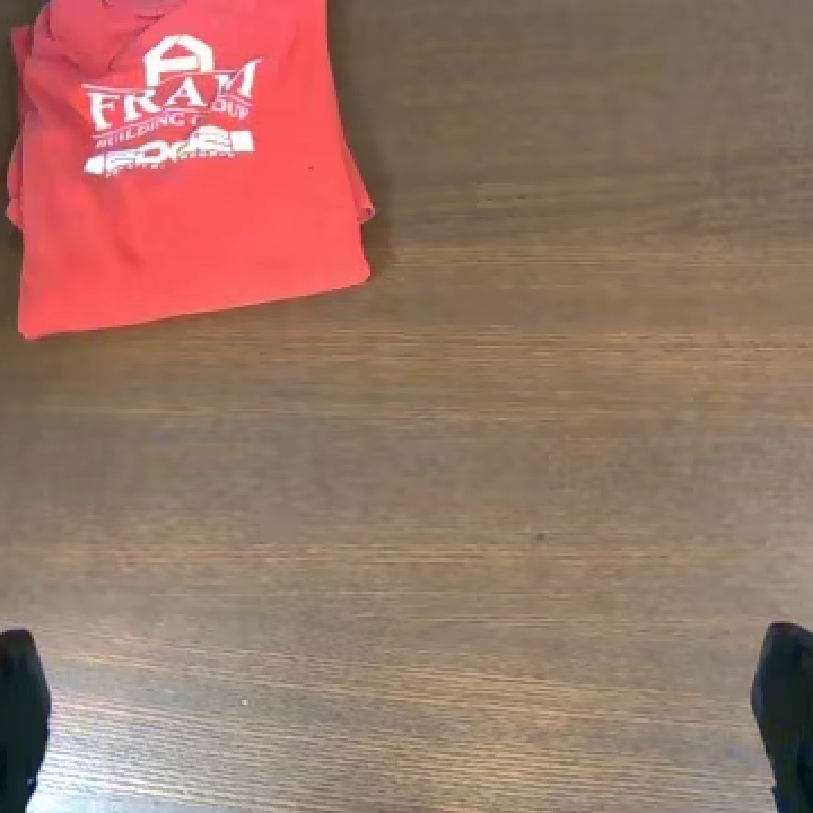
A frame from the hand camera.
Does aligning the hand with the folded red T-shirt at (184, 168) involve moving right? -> No.
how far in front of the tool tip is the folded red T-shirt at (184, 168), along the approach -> 0.326 metres more.
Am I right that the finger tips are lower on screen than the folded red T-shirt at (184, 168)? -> Yes.
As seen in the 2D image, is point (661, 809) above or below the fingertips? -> In the 2D image, point (661, 809) is below the fingertips.
